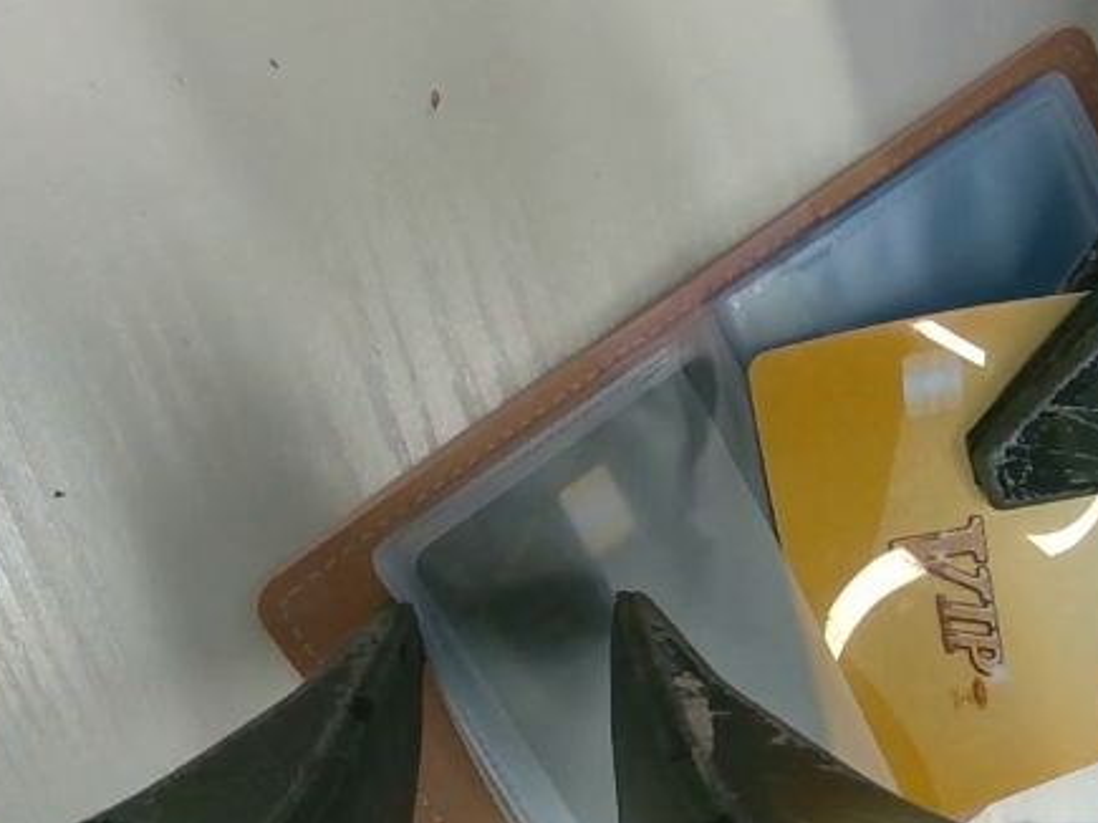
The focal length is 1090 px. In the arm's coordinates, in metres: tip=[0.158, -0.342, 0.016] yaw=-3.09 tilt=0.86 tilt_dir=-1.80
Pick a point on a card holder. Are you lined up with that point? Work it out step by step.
Card holder: at (498, 521)
Going straight down, the gripper lands at: (497, 612)
Offset right in the image ≈ 0.001 m
Offset up in the image ≈ 0.014 m
Image right, in the arm's axes = (cos(yaw), sin(yaw)) = (cos(-3.09), sin(-3.09)) = (-0.999, -0.052)
Image up, in the arm's axes = (-sin(yaw), cos(yaw)) = (0.052, -0.999)
Move = offset right · image right + offset up · image up = 0.001 · (-0.999, -0.052) + 0.014 · (0.052, -0.999) = (0.000, -0.014) m
Goal = tip + move = (0.158, -0.342) + (0.000, -0.014) = (0.158, -0.356) m
Distance to move = √(0.000² + (-0.014)²) = 0.014 m
Lined up (within 0.02 m)? 0.014 < 0.02, so yes
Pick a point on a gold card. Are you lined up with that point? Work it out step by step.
Gold card: at (968, 597)
Going straight down, the gripper lands at: (497, 612)
Offset right in the image ≈ 0.073 m
Offset up in the image ≈ 0.000 m
Image right, in the arm's axes = (cos(yaw), sin(yaw)) = (cos(-3.09), sin(-3.09)) = (-0.999, -0.052)
Image up, in the arm's axes = (-sin(yaw), cos(yaw)) = (0.052, -0.999)
Move = offset right · image right + offset up · image up = 0.073 · (-0.999, -0.052) + 0.000 · (0.052, -0.999) = (-0.073, -0.004) m
Goal = tip + move = (0.158, -0.342) + (-0.073, -0.004) = (0.085, -0.346) m
Distance to move = √((-0.073)² + (-0.004)²) = 0.073 m
Lined up (within 0.02 m)? 0.073 ≥ 0.02, so no
